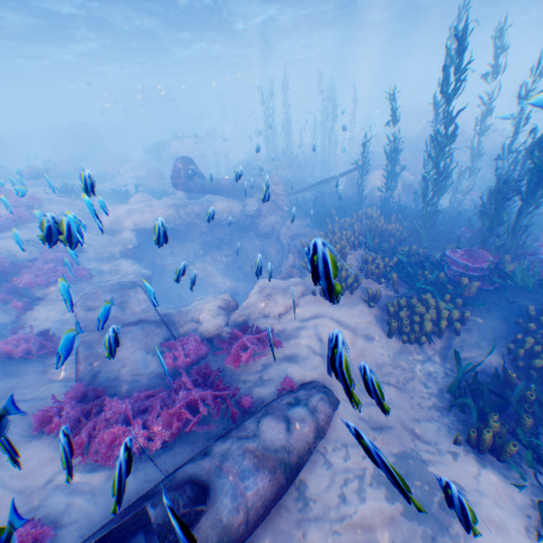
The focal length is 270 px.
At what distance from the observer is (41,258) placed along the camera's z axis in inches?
467

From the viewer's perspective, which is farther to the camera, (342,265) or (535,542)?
(342,265)

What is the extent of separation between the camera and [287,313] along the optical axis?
7816 millimetres

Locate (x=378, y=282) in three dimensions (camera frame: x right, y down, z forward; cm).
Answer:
(329, 33, 833)

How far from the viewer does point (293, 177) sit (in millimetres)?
19672

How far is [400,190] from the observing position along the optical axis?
50.5 feet

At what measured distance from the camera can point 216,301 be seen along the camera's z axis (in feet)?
27.8

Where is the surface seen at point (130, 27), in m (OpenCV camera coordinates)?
(-12.65, -21.84, 24.31)

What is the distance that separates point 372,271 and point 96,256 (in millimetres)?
13635

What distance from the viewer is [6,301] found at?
371 inches

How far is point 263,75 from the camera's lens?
58406 mm

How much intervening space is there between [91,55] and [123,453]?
151 ft

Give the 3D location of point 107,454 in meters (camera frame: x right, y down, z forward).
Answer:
(-2.80, 3.12, 4.63)

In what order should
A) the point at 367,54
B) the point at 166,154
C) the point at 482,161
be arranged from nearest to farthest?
the point at 482,161 < the point at 166,154 < the point at 367,54

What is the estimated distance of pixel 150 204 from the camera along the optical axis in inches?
649

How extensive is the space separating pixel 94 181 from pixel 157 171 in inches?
739

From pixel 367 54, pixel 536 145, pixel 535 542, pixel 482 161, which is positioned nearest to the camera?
pixel 535 542

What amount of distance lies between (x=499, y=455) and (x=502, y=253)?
544cm

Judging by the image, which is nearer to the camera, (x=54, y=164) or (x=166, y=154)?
(x=54, y=164)

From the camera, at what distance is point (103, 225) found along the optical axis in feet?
7.93

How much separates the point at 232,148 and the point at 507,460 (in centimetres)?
4451

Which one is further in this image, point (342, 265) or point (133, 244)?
point (133, 244)

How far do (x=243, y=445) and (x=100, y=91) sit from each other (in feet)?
287
